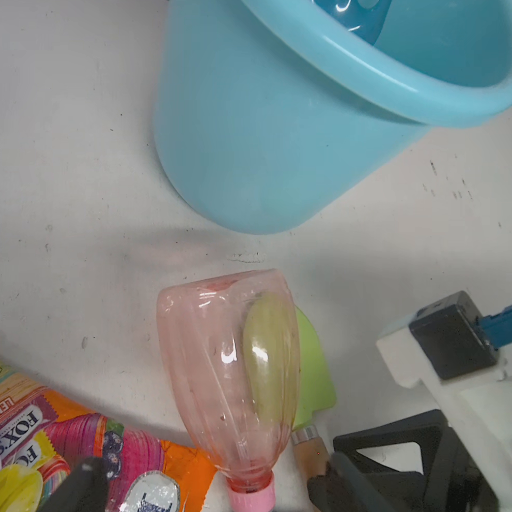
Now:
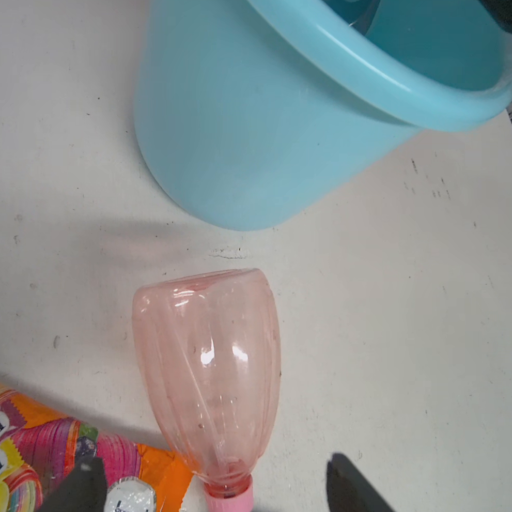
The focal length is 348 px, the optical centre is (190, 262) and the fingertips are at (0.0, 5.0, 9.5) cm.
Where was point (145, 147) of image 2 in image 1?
[165, 159]
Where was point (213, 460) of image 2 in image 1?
[235, 455]
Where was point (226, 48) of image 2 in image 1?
[236, 61]
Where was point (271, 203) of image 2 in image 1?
[287, 206]
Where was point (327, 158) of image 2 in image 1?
[339, 160]
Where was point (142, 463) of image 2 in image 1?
[166, 458]
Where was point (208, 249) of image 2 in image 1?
[227, 254]
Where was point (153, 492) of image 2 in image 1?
[176, 486]
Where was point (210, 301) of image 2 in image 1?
[230, 302]
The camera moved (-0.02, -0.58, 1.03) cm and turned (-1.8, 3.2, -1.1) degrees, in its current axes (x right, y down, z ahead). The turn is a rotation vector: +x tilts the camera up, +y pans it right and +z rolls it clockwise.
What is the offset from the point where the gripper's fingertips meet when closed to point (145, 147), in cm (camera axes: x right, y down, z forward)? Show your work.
In image 1: (165, 159)
Lens distortion: small
Without the rotation = (165, 159) rotated by (1.8, -3.2, 1.1) degrees = (147, 146)
Parallax in x = 147 − 145 = 2 px, too small to triangulate
Depth by eye ≈ 25.8 cm
Right of the camera ≈ -3.3 cm
Down from the camera ≈ -8.0 cm
From the fingertips = (right, down, depth) − fingertips = (-3.3, -8.0, 25.8) − (0.0, 5.0, 9.5) = (-3.3, -13.0, 16.3) cm
Is that point where the fingertips would close? no
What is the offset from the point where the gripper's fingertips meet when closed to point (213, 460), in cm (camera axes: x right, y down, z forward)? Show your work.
In image 1: (235, 455)
Lens distortion: small
Without the rotation = (235, 455) rotated by (1.8, -3.2, 1.1) degrees = (211, 441)
Parallax in y = 441 − 460 = -19 px
Pixels from centre = 441 − 262 = 179 px
Depth = (focal length × move down − pixels from centre × move ahead) / parallax = (348 × (-0.58) − 179 × 1.03) / (-19) = (-201.84 − 184.37) / (-19) = -386.21 / (-19) = 20.3 cm
Right of the camera ≈ 1.2 cm
Down from the camera ≈ 10.8 cm
From the fingertips = (right, down, depth) − fingertips = (1.2, 10.8, 20.3) − (0.0, 5.0, 9.5) = (1.2, 5.8, 10.8) cm
Is that point where the fingertips would close? no
